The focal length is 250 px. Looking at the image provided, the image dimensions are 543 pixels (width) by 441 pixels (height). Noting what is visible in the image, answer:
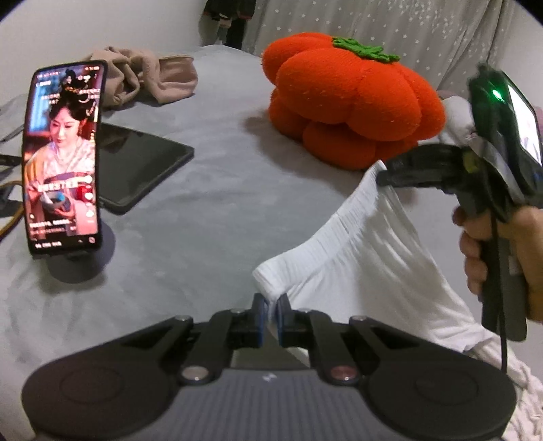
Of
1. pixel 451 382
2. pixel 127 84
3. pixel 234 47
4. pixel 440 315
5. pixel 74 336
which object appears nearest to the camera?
pixel 451 382

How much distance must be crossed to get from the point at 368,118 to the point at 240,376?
14.91 inches

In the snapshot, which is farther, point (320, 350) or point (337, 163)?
point (337, 163)

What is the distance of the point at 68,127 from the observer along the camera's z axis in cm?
14.1

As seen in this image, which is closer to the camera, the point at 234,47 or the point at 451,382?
the point at 451,382

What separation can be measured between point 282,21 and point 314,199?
7.612 feet

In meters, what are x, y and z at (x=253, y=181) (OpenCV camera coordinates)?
(-0.025, -0.083, 0.356)

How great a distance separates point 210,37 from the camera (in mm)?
1877

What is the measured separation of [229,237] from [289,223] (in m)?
0.082

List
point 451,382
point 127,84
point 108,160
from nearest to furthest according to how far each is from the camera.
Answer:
1. point 451,382
2. point 108,160
3. point 127,84

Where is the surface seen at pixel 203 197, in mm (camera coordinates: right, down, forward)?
(-84, -53, 308)

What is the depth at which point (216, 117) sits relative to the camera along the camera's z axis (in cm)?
48.8

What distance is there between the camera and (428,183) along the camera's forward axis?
17.8cm

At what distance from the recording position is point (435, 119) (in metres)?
0.343

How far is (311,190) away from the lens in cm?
37.9

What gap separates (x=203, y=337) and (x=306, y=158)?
0.421 m

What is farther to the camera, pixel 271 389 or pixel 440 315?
pixel 440 315

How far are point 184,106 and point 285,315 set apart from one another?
55.3cm

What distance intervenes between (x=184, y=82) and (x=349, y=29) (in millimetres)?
1976

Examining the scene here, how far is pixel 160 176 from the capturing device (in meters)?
0.308

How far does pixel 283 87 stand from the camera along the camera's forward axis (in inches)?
13.71

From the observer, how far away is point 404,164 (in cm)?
17.6

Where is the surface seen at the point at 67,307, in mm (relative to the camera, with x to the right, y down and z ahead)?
(-186, 62, 172)
